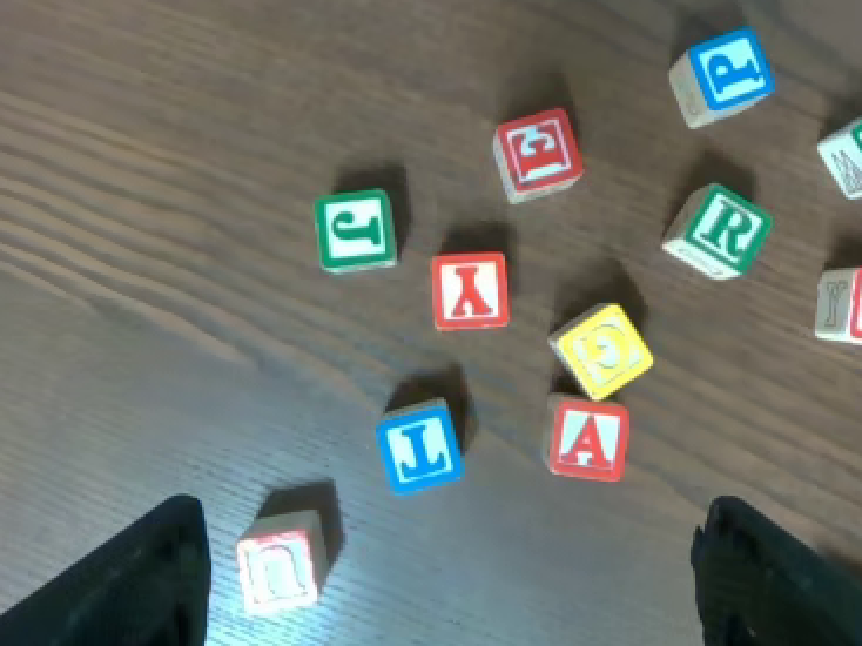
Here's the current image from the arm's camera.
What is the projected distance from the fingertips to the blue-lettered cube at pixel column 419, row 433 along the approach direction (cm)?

18

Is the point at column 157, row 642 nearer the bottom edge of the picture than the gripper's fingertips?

yes

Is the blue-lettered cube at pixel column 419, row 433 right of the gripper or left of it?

left

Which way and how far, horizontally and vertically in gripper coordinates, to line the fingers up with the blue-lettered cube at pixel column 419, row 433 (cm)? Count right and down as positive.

[-1, 12]

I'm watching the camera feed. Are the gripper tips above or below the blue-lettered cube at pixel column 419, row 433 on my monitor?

below

